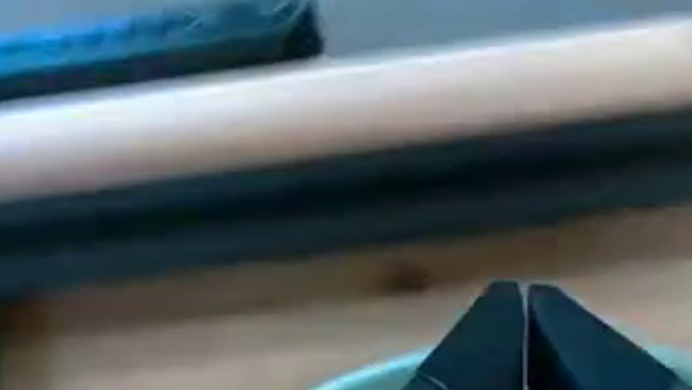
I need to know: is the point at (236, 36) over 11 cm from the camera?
Yes

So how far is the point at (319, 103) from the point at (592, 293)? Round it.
7 cm

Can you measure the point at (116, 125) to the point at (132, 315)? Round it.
4 cm

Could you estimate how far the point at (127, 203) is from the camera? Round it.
17 cm

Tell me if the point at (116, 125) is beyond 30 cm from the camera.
No

